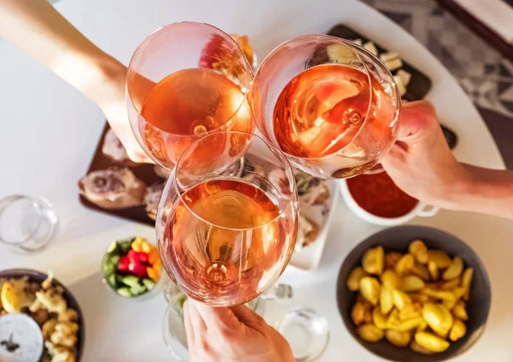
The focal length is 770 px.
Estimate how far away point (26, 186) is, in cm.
91.3
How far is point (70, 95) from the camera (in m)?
0.931
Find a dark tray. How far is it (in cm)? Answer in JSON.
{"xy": [416, 75], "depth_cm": 92.6}
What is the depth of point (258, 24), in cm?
95.0
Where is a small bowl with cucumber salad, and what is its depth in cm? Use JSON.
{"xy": [132, 268], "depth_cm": 84.5}
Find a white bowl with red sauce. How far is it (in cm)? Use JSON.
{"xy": [382, 200], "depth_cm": 88.5}
